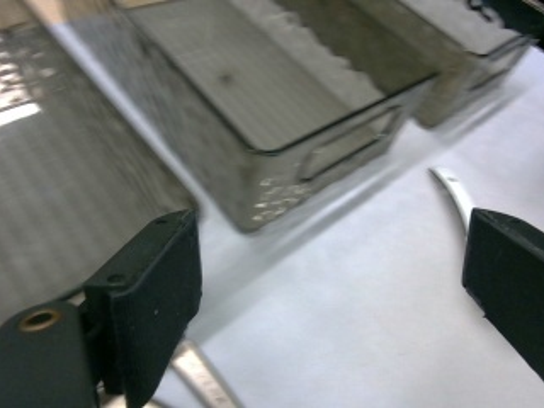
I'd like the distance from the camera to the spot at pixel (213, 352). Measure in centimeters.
Estimated at 19.0 centimeters.
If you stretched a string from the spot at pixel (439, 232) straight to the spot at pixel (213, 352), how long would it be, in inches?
Looks like 6.8 inches.
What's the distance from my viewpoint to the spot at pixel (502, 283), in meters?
It's about 0.080 meters away.
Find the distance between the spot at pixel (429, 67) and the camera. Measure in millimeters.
I'd estimate 236 millimeters.
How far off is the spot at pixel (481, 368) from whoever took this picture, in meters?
I'd estimate 0.203 meters.
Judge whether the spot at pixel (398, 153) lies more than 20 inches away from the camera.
nope
